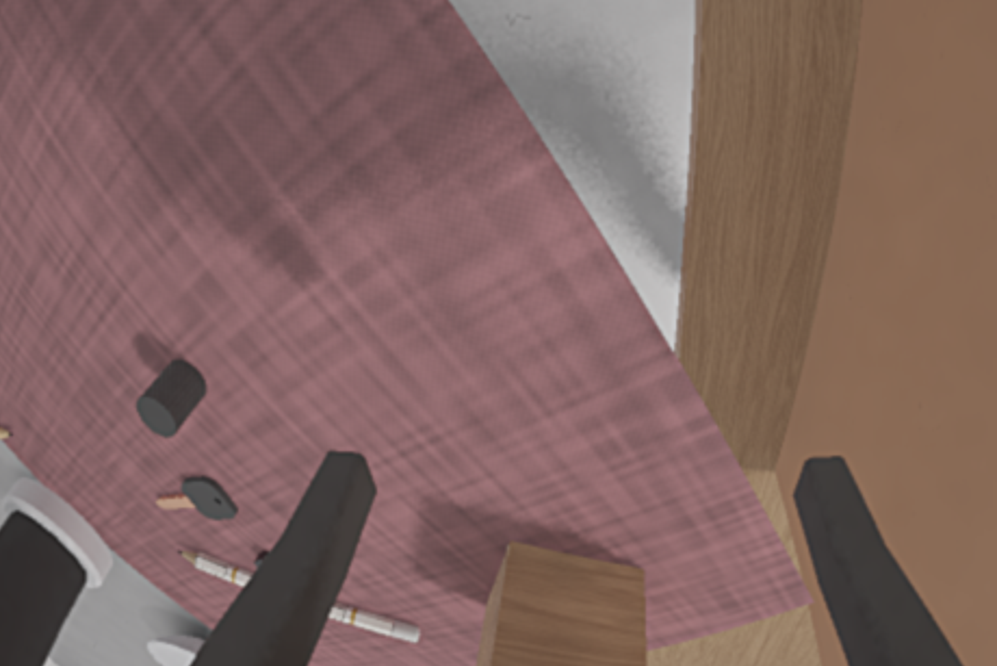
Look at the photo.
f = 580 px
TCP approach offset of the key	5.1 cm
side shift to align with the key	17.4 cm to the left
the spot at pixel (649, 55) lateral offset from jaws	1.4 cm to the right
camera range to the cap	16.4 cm
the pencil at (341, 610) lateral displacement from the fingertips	12.5 cm to the left
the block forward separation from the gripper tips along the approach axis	1.2 cm
